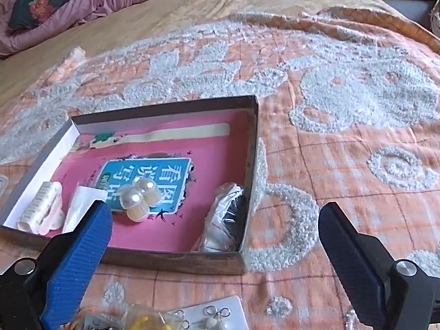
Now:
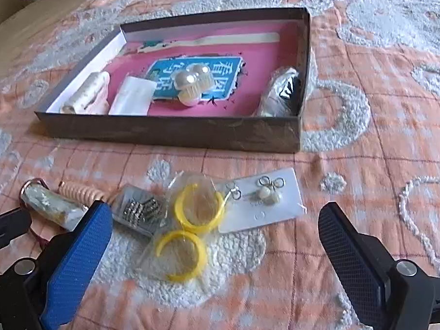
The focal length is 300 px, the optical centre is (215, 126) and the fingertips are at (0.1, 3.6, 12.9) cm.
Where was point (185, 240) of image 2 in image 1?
out of view
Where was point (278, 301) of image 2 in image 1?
out of view
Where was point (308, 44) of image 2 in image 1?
[255, 142]
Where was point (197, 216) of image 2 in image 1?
out of view
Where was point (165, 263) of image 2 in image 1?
out of view
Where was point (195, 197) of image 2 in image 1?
out of view
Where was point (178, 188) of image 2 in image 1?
[130, 320]
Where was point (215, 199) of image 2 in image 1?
out of view
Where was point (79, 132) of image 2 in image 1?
[38, 245]
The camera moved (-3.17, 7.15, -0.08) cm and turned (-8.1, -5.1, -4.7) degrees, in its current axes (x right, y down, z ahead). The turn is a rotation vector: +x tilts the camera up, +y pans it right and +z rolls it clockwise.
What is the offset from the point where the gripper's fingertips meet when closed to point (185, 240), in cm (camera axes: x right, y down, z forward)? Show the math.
In image 1: out of view, so can't triangulate
Depth ≈ 19.6 cm
Right of the camera ≈ -2.1 cm
Down from the camera ≈ 7.9 cm
From the fingertips = (right, down, depth) - fingertips = (-2.1, 7.9, 19.6) - (0.1, 3.6, 12.9) = (-2.2, 4.3, 6.7) cm
Between the fingers? no
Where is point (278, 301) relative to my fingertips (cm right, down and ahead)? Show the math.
In image 1: out of view, so can't triangulate
Depth ≈ 16.2 cm
Right of the camera ≈ 4.0 cm
Down from the camera ≈ 11.0 cm
From the fingertips = (right, down, depth) - fingertips = (4.0, 11.0, 16.2) - (0.1, 3.6, 12.9) = (3.9, 7.4, 3.3) cm
Between the fingers? no
